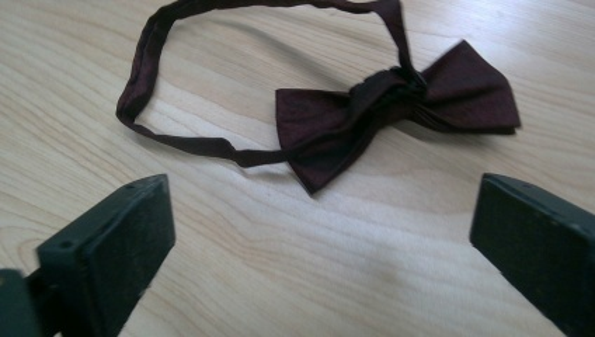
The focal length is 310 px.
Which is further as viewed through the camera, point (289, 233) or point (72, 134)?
point (72, 134)

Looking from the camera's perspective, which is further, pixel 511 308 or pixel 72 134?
pixel 72 134

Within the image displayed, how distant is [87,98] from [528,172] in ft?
0.81

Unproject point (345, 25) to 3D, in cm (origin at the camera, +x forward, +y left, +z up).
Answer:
(19.3, -3.1, 9.0)

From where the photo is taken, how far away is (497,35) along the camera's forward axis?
18.6 cm

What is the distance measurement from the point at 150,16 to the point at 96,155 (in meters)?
0.10

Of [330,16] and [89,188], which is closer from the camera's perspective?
[89,188]

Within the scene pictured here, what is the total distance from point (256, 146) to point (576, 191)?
16.2 centimetres

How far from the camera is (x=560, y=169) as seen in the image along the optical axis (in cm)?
15.4

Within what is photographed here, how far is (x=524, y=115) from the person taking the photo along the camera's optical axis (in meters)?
0.17

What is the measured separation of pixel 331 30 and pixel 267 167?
0.328ft

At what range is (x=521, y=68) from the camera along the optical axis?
0.18 meters

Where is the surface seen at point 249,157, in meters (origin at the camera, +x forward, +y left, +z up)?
(0.155, 0.024, 0.005)

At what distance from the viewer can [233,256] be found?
0.474 feet

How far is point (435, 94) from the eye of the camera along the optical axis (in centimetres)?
15.5

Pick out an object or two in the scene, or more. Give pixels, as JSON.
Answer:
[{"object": "bow tie", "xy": [393, 114]}]

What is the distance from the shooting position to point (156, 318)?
0.14 metres

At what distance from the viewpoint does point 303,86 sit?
177 millimetres
